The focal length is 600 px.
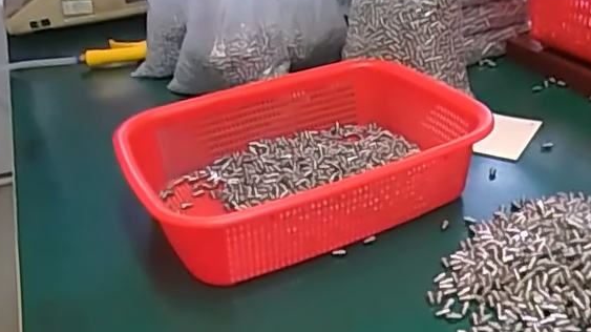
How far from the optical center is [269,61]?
2.389ft

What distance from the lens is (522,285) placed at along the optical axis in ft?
1.34

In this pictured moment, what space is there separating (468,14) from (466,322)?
0.47m

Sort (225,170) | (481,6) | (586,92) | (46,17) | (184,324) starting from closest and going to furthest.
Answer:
(184,324) → (225,170) → (586,92) → (481,6) → (46,17)

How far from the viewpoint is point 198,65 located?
72.9 cm

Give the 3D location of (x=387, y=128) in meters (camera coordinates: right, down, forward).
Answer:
(0.097, -0.039, 0.632)

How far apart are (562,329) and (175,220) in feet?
0.84

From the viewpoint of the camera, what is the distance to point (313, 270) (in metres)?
0.46

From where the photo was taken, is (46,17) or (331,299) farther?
(46,17)

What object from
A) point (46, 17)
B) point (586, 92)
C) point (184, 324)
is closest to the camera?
point (184, 324)

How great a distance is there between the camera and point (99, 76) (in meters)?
0.96

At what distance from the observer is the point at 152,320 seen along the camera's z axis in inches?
17.53

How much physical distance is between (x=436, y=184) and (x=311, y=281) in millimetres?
128

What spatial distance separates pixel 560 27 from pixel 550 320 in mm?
428

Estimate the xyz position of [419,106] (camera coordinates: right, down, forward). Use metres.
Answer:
(0.123, -0.059, 0.597)

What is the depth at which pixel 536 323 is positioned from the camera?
38.3 cm

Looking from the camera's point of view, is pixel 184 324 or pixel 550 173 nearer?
pixel 184 324

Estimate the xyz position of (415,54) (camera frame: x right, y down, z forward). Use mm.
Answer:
(132, -124, 665)

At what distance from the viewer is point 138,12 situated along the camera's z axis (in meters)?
1.07

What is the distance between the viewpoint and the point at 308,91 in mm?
621

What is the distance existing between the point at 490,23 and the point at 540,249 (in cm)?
42.8

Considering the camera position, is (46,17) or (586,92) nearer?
(586,92)

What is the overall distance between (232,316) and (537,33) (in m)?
0.52
